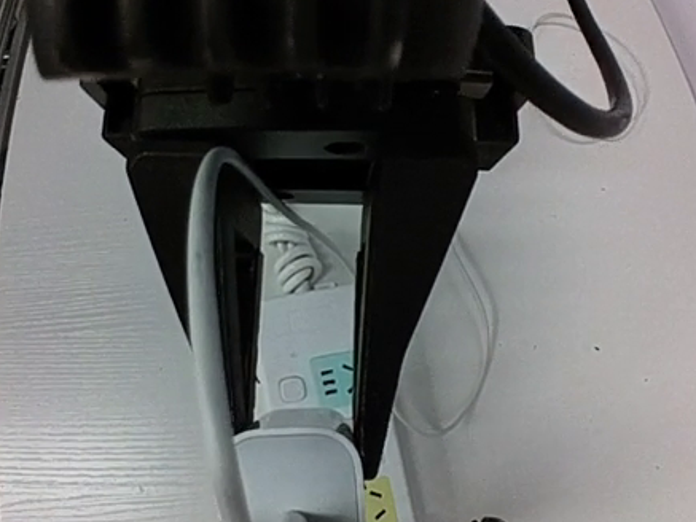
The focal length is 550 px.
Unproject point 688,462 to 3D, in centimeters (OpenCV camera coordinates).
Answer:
(30.6, 17.9, 40.3)

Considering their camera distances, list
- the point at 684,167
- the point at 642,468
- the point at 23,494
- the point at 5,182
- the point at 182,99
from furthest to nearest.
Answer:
the point at 684,167 → the point at 642,468 → the point at 5,182 → the point at 23,494 → the point at 182,99

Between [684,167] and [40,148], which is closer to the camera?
[40,148]

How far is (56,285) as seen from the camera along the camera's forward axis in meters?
0.353

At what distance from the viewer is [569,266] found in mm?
435

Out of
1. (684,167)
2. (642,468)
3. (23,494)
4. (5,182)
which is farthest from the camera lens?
(684,167)

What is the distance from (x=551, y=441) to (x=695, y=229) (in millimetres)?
276

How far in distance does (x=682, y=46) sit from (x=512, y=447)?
551 mm

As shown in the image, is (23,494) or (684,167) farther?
(684,167)

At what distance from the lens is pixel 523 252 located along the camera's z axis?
0.430 meters

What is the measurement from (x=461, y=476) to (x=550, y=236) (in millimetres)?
210

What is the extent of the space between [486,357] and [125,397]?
10.27 inches

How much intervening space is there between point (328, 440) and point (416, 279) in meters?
0.037

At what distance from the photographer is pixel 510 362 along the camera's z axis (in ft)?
1.310

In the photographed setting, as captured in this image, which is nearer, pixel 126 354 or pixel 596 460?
pixel 126 354

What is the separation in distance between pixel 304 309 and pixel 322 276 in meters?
0.045

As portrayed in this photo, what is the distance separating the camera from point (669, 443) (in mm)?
405

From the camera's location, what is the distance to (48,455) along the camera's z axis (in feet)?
1.041

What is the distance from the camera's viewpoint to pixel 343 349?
0.348 meters

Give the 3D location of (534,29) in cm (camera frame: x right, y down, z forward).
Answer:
(19.3, -24.1, 51.3)

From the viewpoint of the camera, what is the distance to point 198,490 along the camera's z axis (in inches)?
13.04

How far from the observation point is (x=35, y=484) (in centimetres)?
30.9

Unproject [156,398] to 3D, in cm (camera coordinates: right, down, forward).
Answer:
(-12.8, 9.2, 34.4)
